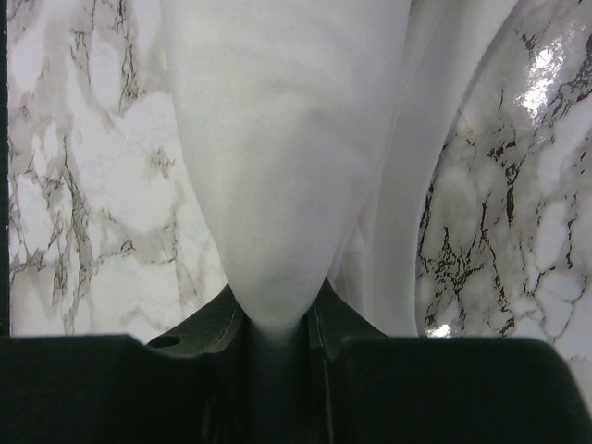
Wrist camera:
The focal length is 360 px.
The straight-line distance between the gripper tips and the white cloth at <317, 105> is 7.7 cm.
